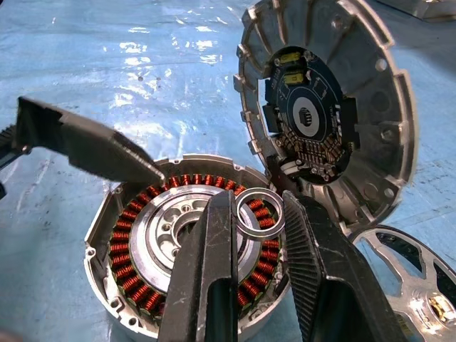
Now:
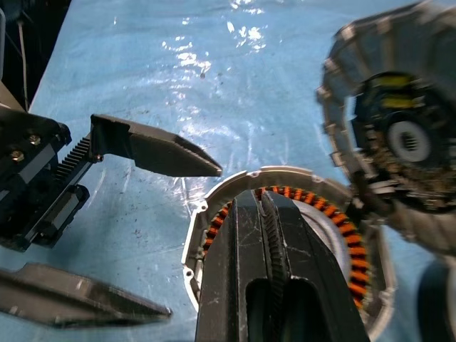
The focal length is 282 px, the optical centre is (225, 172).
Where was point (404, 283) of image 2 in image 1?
hidden
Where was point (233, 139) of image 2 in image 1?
[164, 136]
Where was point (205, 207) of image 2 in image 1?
[119, 190]
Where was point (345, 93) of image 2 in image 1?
[255, 77]
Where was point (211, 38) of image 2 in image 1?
[154, 46]
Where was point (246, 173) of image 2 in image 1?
[168, 160]
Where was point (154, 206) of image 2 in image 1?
[71, 198]
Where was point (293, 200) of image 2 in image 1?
[212, 186]
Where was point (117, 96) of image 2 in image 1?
[45, 91]
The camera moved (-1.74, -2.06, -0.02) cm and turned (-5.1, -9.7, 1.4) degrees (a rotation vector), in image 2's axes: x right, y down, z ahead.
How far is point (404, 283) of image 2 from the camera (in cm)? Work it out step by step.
Match in image 1: hidden, so can't triangulate
Depth by eye ≈ 14.7 cm
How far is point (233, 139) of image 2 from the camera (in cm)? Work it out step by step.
Match in image 1: (164, 136)
Lens distortion: small
Corrected for the turn = (164, 136) rotated by (5.1, 9.7, -1.4) degrees = (211, 112)
Disparity in y = 112 − 139 = -27 px
Pixels from centre = 112 − 172 = -60 px
Depth = (focal length × move down − pixels from centre × move ahead) ÷ disparity = (282 × (-2.06) − (-60) × (-0.02)) ÷ (-27) = (-580.92 − 1.2) ÷ (-27) = -582.12 ÷ (-27) = 21.6 cm
